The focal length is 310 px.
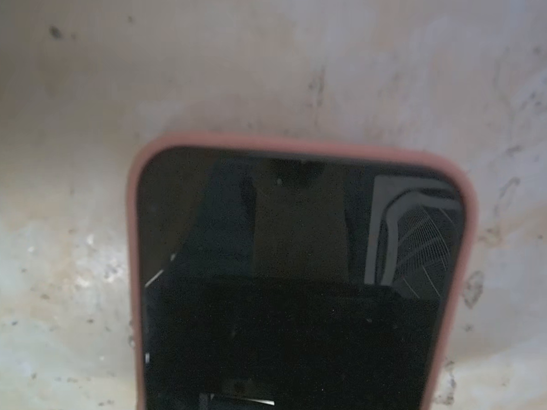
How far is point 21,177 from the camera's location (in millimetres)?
71

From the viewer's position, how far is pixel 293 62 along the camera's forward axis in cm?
6.7

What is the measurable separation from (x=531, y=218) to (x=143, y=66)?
0.101m

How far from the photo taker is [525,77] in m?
0.071

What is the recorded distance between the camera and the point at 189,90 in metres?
0.068

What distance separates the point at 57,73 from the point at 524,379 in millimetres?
159

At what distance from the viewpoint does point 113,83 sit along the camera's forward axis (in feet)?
0.220

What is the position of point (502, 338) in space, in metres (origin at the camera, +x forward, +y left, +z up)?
(0.095, -0.074, -0.040)

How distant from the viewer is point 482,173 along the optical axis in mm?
77

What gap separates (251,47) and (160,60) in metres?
0.019

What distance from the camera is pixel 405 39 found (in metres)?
0.067

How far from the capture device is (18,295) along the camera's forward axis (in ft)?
0.267

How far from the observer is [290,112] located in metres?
0.071

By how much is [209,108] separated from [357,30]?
0.034 m

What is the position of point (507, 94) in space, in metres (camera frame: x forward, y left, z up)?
(0.072, -0.052, 0.023)

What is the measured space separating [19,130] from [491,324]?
135mm

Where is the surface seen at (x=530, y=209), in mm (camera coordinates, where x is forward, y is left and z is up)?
(81, -68, -1)
